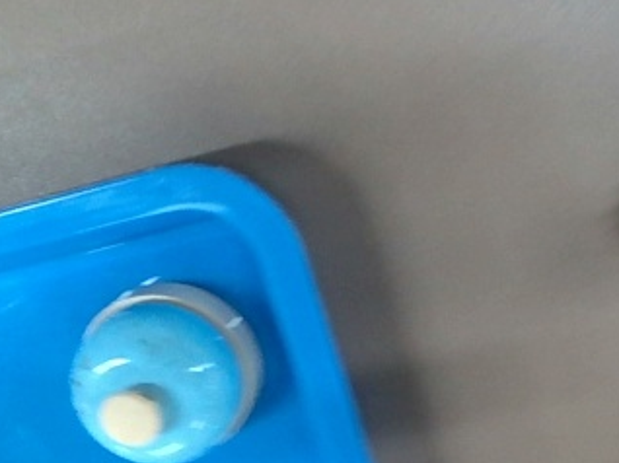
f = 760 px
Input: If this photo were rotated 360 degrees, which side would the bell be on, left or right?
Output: Left
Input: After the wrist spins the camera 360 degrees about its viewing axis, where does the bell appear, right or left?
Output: Left
